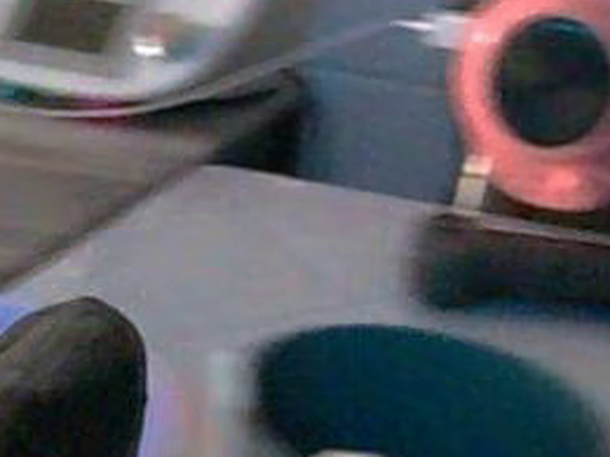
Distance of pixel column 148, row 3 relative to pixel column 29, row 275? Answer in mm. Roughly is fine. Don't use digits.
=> three hundred eighty-eight millimetres
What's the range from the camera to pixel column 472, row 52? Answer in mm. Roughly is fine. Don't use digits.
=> six hundred sixty-eight millimetres
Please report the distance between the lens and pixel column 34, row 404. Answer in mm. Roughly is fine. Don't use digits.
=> seventy-five millimetres
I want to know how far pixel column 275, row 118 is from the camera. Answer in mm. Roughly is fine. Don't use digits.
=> eight hundred sixty-one millimetres
